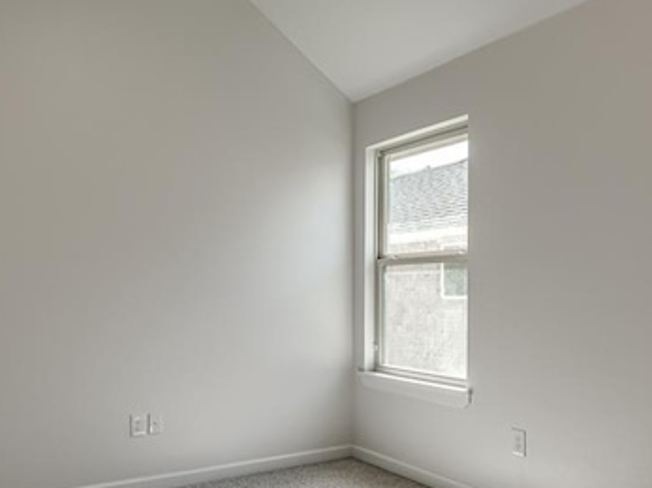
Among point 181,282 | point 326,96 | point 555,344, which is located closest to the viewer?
point 555,344

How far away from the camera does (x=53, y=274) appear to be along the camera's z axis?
3.22 m

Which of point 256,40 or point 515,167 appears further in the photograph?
point 256,40

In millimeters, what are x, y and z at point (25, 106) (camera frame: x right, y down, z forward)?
(-1520, -690, 3219)

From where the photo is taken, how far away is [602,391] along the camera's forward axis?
282 cm

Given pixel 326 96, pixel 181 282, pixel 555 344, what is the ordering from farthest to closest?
pixel 326 96
pixel 181 282
pixel 555 344

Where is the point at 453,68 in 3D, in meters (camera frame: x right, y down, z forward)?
(0.69, -0.94, 3.64)

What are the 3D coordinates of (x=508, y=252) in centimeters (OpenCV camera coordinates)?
(90, 5, 328)

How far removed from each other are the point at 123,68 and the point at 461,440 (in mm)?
2735

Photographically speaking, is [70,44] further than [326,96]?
No

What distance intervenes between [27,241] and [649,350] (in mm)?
2895

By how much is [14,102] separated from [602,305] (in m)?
2.94

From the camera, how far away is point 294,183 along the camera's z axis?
4.11 m

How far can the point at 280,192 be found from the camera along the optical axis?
4048 mm

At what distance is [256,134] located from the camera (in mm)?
3977

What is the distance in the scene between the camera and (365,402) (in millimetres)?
4186

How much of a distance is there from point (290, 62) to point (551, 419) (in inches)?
103

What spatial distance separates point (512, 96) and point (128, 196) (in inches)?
80.8

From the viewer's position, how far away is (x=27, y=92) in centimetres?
323

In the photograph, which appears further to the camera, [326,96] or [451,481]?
[326,96]

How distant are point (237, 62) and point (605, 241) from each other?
2318 mm

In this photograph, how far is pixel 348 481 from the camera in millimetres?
3671

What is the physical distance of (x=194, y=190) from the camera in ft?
12.2
